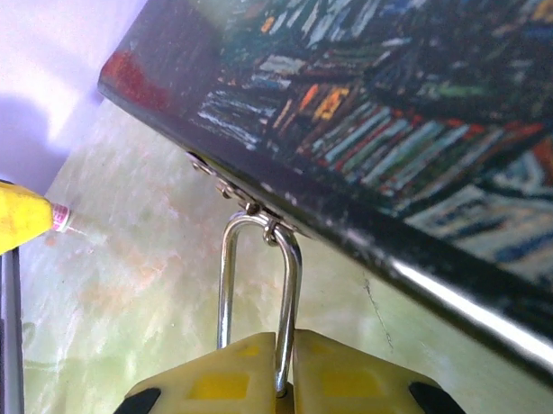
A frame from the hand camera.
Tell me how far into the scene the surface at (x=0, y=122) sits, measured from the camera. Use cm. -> 53.6
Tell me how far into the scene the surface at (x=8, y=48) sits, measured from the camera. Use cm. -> 51.9
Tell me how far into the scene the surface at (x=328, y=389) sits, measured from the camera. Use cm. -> 6.9
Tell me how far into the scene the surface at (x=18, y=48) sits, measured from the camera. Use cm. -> 52.5
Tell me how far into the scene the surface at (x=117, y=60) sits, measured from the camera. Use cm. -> 14.1
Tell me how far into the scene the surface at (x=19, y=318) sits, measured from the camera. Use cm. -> 36.5
